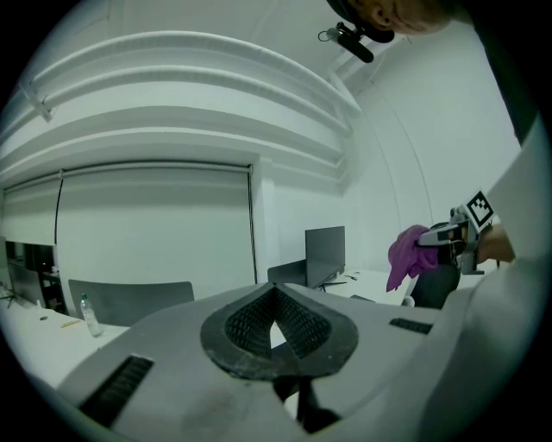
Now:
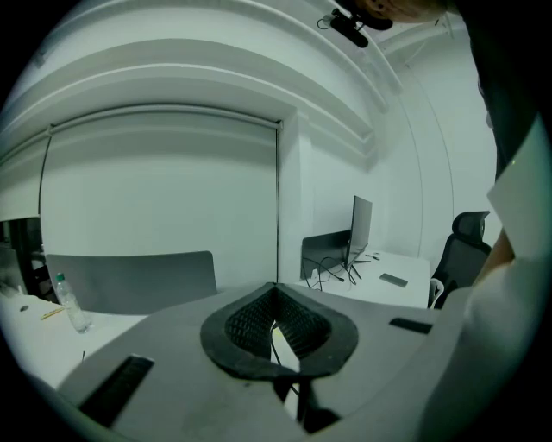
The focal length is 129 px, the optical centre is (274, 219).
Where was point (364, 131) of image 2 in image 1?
[335, 156]
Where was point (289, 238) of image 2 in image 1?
[261, 268]
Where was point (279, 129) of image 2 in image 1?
[250, 173]
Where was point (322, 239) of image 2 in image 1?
[288, 267]
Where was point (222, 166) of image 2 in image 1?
[201, 211]
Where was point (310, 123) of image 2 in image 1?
[274, 164]
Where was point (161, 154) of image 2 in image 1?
[154, 204]
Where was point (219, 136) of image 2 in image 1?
[198, 186]
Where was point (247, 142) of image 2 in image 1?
[222, 188]
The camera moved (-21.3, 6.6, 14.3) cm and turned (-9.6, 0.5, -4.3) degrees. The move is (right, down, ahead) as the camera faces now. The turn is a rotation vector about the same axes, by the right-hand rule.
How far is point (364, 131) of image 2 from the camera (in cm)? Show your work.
In image 1: (335, 156)
Lens distortion: too large to triangulate
Depth ~ 108.2 cm
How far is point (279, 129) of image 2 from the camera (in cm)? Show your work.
In image 1: (250, 173)
Lens distortion: too large to triangulate
Depth ~ 82.3 cm
